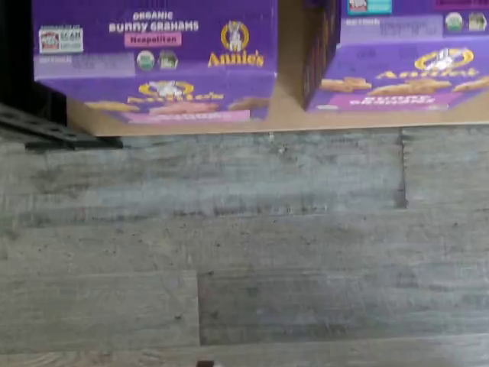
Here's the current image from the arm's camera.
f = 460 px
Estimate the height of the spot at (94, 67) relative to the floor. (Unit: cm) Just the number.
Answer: 27.4
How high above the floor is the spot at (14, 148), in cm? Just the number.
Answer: 0.0
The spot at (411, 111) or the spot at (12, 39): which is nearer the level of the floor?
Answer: spot at (411, 111)
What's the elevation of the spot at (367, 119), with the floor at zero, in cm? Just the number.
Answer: 6.9
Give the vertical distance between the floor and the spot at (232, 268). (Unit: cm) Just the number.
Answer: 0.0
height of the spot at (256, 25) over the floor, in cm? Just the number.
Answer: 27.3
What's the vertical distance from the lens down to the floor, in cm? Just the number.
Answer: 52.6
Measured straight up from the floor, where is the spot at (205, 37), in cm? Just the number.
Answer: 27.4
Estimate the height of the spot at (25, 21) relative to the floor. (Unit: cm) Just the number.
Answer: 13.9
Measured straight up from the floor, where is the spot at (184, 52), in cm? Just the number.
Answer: 27.4
